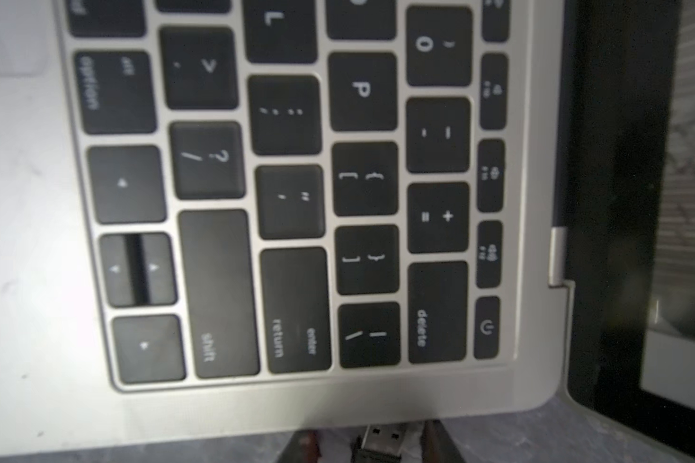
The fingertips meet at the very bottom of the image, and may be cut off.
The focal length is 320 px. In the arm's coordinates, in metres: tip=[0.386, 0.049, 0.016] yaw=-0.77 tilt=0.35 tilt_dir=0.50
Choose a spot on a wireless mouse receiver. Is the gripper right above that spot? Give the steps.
Wireless mouse receiver: at (378, 448)
Spot straight below the gripper: (368, 438)
Gap right in the image: about 0.003 m
Gap up in the image: about -0.004 m
Image right, in the arm's axes = (cos(yaw), sin(yaw)) = (cos(-0.77), sin(-0.77)) = (0.718, -0.696)
Image up, in the arm's axes = (-sin(yaw), cos(yaw)) = (0.696, 0.718)
Move = gap right * image right + gap up * image up = 0.003 * (0.718, -0.696) + (-0.004) * (0.696, 0.718) = (-0.001, -0.005) m
New position = tip + move = (0.386, 0.049) + (-0.001, -0.005) = (0.385, 0.044) m
Length of the move = sqrt((-0.001)^2 + (-0.005)^2) = 0.005 m
Lined up (within 0.02 m)? 0.005 < 0.02, so yes
